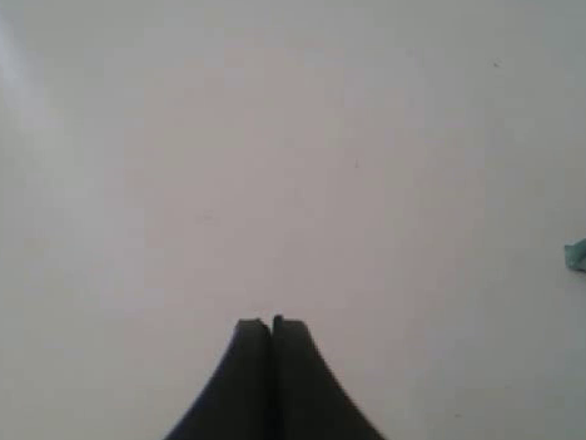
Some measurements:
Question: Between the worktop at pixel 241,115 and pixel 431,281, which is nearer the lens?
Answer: Pixel 431,281.

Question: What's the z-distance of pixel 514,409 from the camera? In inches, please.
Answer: 9.2 in.

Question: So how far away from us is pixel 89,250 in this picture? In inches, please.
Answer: 12.6 in.

